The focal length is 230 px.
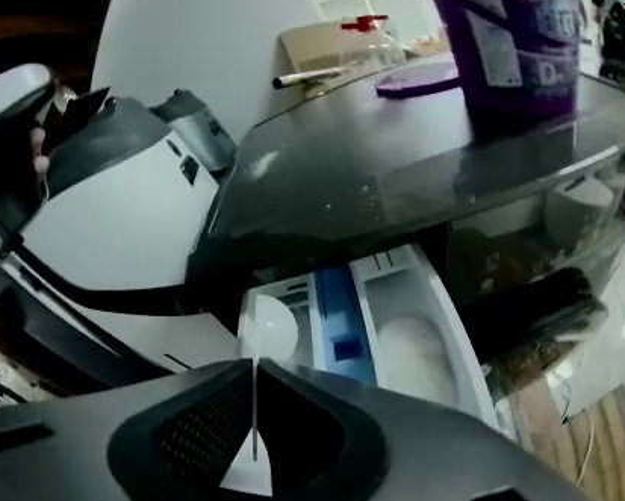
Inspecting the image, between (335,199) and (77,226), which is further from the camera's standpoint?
(77,226)

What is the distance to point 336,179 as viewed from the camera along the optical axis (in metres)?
0.20

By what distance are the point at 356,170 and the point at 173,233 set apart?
0.34 meters

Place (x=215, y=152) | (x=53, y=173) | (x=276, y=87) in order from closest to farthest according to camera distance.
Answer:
1. (x=53, y=173)
2. (x=276, y=87)
3. (x=215, y=152)

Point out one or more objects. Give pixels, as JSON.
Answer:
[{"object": "small white plastic scoop", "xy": [268, 330]}, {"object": "open white detergent drawer", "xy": [439, 309]}]

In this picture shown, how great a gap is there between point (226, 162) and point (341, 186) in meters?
0.97

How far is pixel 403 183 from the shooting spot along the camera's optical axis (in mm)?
165

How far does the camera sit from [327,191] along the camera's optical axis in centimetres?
19.1

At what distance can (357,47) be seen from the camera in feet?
2.17

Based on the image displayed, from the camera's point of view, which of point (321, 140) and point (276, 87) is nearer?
point (321, 140)

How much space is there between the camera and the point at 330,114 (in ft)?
1.17

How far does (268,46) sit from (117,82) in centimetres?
95.5

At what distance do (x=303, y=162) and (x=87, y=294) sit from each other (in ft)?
1.49

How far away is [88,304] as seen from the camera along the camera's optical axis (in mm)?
307

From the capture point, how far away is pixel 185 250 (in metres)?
0.39

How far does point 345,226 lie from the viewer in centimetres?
15.5

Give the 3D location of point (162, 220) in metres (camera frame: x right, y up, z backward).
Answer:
(-0.268, 0.056, -0.353)

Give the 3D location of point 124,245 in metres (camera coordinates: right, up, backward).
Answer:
(-0.319, 0.008, -0.309)
